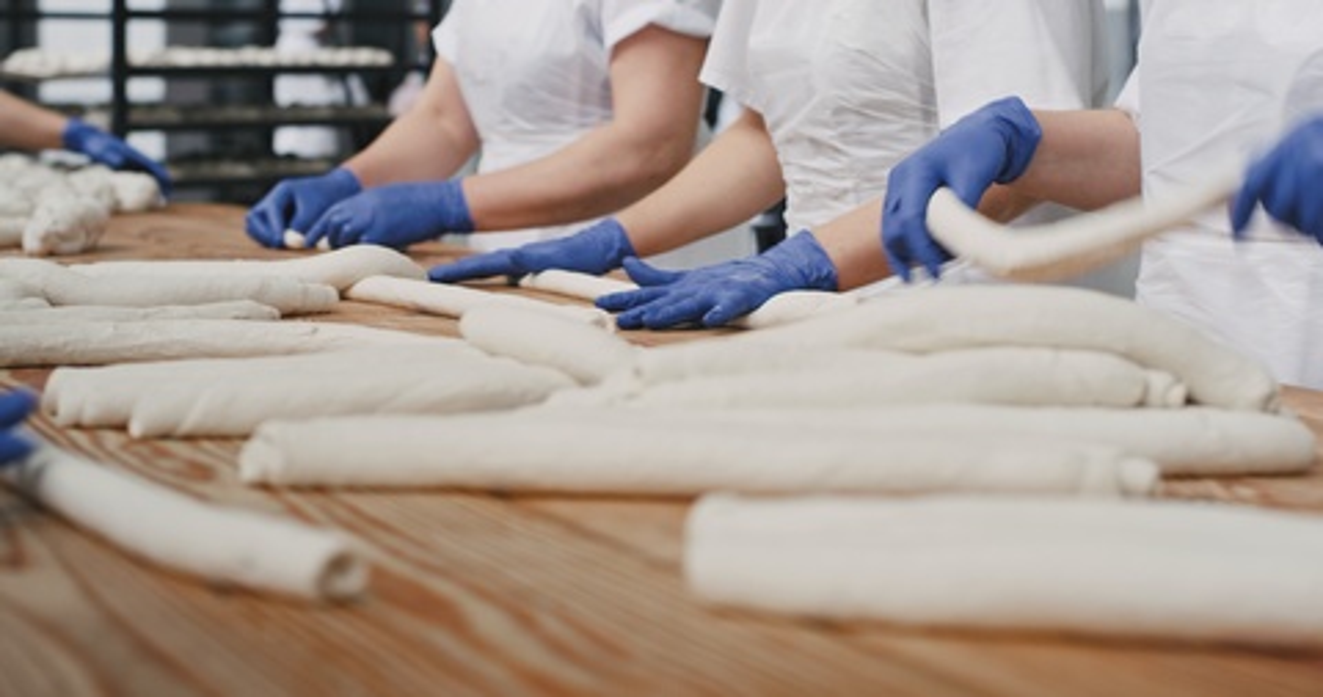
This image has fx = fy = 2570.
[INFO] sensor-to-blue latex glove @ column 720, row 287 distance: 194 centimetres
